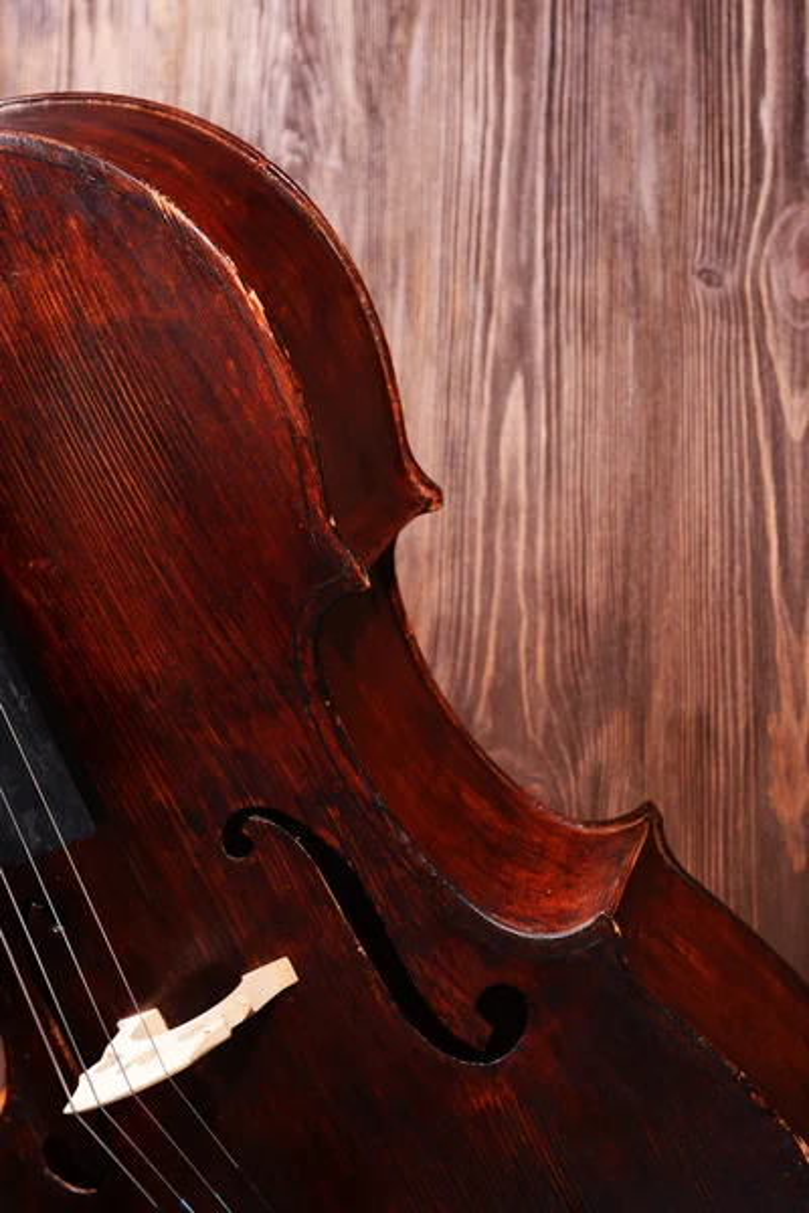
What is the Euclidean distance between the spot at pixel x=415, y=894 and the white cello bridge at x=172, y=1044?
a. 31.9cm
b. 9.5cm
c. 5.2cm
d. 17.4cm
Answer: b. 9.5cm
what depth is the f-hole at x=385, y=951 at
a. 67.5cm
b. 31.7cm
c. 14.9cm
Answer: a. 67.5cm
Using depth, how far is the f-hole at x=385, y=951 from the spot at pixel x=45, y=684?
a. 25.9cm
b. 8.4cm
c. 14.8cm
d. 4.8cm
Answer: c. 14.8cm
